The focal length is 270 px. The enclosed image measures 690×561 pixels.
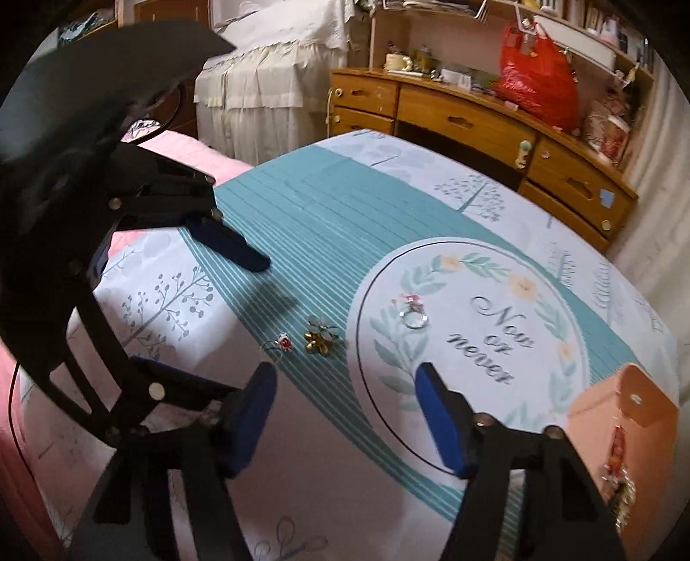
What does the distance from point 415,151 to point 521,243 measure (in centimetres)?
21.7

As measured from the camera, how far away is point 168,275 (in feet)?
0.63

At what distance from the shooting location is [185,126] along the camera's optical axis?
2248mm

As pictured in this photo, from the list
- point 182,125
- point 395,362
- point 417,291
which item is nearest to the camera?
point 395,362

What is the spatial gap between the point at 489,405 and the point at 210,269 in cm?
22.5

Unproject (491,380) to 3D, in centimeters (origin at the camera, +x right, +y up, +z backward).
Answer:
(9.3, -6.2, -14.0)

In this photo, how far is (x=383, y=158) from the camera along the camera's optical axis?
0.33 m

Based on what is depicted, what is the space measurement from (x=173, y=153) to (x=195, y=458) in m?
1.02

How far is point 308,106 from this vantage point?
1001 mm

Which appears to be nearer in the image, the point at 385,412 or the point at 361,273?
the point at 385,412

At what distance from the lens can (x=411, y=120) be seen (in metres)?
0.78

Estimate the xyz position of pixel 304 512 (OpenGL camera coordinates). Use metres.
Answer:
(-0.021, -0.115, -0.093)

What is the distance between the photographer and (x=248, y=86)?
3.530 feet

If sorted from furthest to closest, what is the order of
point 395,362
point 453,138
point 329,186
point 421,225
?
point 453,138, point 329,186, point 421,225, point 395,362

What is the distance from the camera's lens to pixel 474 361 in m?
0.15

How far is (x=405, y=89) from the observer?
0.72 meters

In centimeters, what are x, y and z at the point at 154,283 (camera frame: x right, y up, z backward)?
(-16.5, 0.0, -18.7)

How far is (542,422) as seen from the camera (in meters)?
0.12

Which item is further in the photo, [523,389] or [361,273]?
[361,273]

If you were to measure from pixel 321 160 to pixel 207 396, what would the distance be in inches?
12.13

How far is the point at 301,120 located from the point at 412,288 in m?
1.15

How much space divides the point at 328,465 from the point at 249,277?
141 mm

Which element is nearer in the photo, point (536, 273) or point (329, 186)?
point (536, 273)
